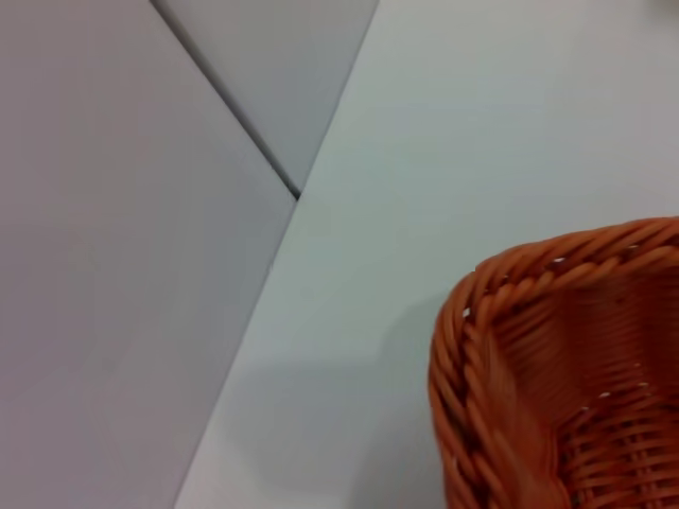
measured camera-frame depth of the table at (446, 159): 307 millimetres.
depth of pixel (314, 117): 319 millimetres.
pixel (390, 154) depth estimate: 317 millimetres.
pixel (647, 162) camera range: 278 millimetres.
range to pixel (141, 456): 256 millimetres.
